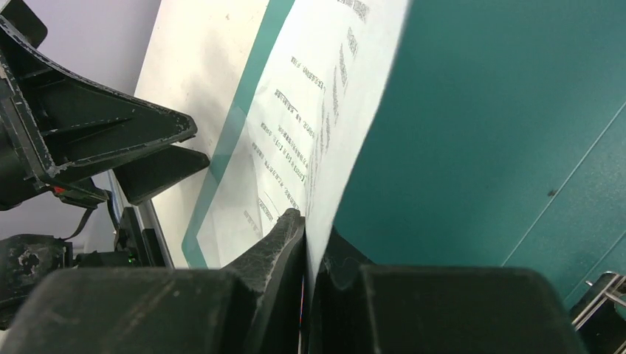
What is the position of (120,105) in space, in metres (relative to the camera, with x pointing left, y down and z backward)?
(0.119, -0.044, -0.199)

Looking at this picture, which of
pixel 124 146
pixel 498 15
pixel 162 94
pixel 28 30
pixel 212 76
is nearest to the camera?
pixel 498 15

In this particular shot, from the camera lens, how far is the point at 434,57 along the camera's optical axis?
15.1 centimetres

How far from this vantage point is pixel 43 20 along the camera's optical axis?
0.435 m

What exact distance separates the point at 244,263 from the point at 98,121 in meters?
0.166

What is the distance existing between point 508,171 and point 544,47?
0.159 ft

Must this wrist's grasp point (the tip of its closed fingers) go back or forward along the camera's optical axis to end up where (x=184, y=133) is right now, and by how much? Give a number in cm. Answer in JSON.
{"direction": "forward", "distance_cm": 5.7}

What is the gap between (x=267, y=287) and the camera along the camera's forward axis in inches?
2.57

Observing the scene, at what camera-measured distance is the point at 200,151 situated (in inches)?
12.68

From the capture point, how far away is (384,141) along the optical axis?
0.548 feet

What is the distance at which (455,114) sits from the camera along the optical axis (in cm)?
14.1

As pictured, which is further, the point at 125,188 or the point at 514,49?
the point at 125,188

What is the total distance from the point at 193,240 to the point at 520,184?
0.281 metres

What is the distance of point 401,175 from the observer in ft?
0.516

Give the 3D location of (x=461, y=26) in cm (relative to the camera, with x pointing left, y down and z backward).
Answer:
(-6.8, -6.8, -14.3)

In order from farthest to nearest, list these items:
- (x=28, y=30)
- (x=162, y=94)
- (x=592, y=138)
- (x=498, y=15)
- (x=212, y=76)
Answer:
(x=162, y=94)
(x=212, y=76)
(x=28, y=30)
(x=498, y=15)
(x=592, y=138)

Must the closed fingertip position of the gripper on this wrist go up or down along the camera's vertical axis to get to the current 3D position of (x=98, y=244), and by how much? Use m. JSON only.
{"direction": "down", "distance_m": 0.107}

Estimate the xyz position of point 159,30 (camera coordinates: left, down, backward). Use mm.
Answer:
(222, -214, -466)

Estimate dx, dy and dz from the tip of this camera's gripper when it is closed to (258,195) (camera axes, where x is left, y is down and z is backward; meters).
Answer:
(0.036, -0.004, -0.092)

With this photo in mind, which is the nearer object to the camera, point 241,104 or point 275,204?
point 275,204

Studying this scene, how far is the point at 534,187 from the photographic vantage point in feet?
0.385

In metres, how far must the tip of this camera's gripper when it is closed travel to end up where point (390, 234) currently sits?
0.045

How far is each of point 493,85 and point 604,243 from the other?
69mm

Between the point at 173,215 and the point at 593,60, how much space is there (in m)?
0.365

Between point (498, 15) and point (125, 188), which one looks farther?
point (125, 188)

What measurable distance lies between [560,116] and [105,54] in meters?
0.586

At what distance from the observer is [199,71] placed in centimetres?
34.3
